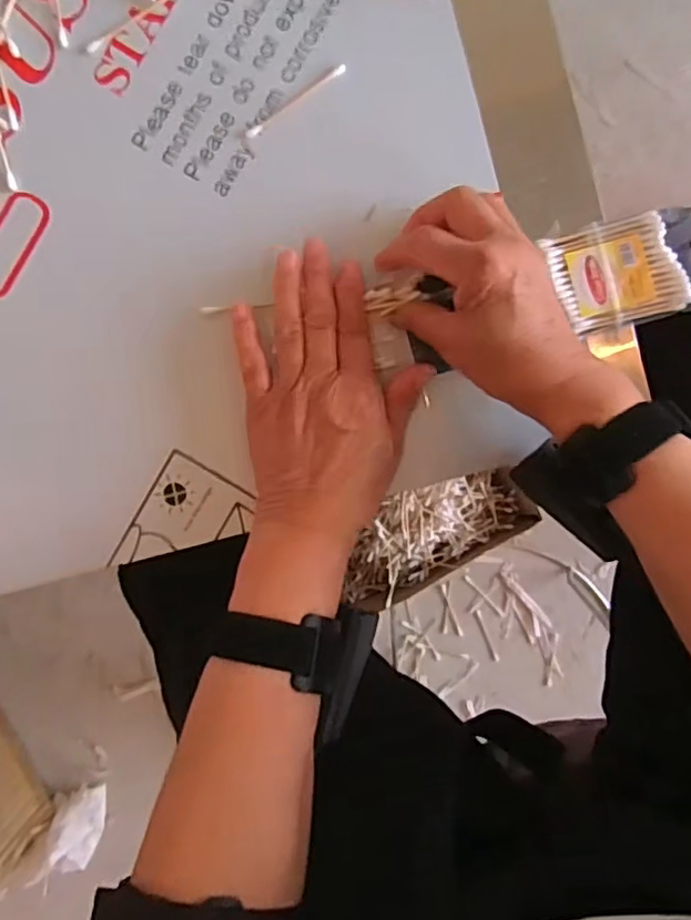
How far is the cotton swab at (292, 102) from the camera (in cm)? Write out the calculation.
Endpoints: (244, 138), (345, 65)
True span ≈ 7.5 cm
Span in pixels = sqrt((345 - 244)^2 + (138 - 65)^2) = 125 px
Focal length ≈ 640 px
Depth = focal length * true span / span in pixels = 640 * 7.5 / 125 = 38.4 cm
